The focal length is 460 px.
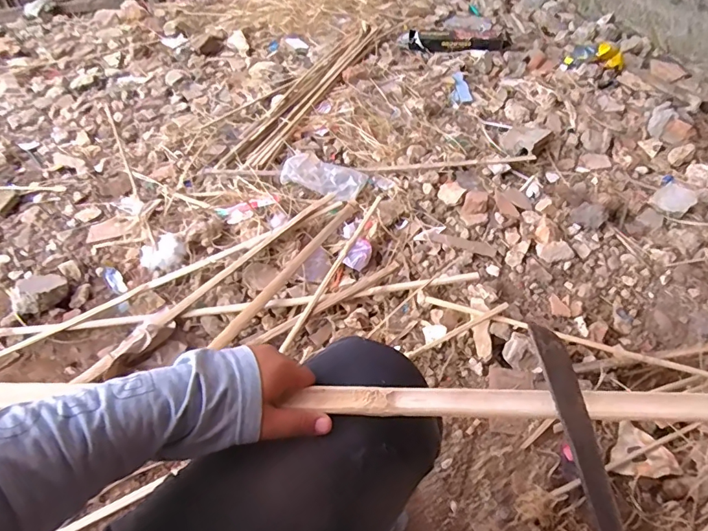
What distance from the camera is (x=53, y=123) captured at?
1362mm

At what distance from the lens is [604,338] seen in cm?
96.7

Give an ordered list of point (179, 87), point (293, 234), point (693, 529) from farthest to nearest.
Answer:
point (179, 87)
point (293, 234)
point (693, 529)

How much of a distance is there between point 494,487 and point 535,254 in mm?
536

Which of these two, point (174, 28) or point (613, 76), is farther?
point (174, 28)

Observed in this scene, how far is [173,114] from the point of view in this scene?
1.380 m

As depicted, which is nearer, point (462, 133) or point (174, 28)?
point (462, 133)

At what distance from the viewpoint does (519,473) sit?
787mm

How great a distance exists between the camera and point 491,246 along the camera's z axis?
1.083 metres

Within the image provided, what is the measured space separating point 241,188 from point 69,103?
0.697m

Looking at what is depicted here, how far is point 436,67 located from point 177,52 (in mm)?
941

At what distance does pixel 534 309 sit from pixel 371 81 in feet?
3.139

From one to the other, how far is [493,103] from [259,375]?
137.5cm

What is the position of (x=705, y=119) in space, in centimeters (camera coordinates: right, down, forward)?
(116.0, -48.1, 145.6)

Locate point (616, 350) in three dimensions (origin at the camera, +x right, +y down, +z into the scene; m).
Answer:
(0.539, 0.173, 0.918)

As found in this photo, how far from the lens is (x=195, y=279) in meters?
0.997

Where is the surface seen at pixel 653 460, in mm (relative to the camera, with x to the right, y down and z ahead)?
(534, 346, 798)

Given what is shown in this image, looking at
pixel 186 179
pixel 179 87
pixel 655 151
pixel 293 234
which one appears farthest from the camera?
pixel 179 87

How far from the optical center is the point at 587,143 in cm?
136.7

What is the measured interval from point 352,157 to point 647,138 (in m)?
0.919

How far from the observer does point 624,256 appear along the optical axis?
1.086 m

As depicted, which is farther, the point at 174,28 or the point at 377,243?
the point at 174,28

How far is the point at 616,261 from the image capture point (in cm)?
107.9
